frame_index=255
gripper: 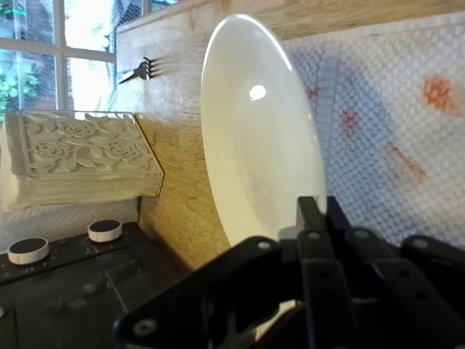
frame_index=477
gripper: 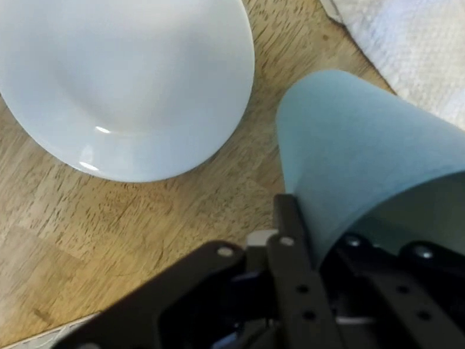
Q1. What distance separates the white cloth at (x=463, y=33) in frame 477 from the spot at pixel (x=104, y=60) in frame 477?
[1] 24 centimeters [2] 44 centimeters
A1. 1

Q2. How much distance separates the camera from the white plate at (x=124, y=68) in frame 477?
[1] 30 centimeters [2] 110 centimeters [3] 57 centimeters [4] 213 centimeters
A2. 1

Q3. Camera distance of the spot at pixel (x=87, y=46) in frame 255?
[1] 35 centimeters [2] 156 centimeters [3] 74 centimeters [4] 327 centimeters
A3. 2

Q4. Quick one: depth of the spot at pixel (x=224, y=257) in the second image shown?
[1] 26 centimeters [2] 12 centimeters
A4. 2

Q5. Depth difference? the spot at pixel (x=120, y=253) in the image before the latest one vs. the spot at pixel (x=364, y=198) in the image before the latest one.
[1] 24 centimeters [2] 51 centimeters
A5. 1

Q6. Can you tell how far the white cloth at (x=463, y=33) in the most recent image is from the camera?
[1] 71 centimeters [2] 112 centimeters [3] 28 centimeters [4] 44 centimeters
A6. 3

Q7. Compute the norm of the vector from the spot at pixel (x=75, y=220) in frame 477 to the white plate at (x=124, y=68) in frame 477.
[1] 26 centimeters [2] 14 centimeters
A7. 2

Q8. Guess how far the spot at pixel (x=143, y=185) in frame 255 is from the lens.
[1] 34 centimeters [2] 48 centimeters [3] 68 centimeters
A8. 2

